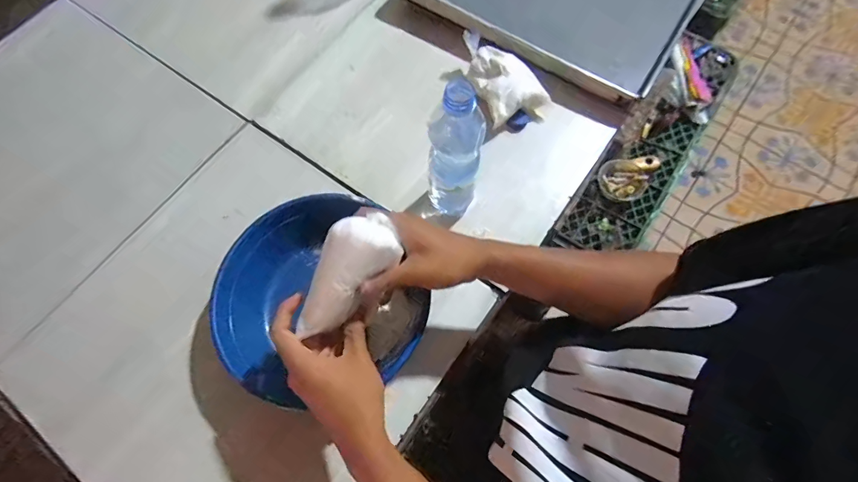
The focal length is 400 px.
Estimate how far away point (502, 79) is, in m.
0.608
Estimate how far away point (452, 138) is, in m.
0.455
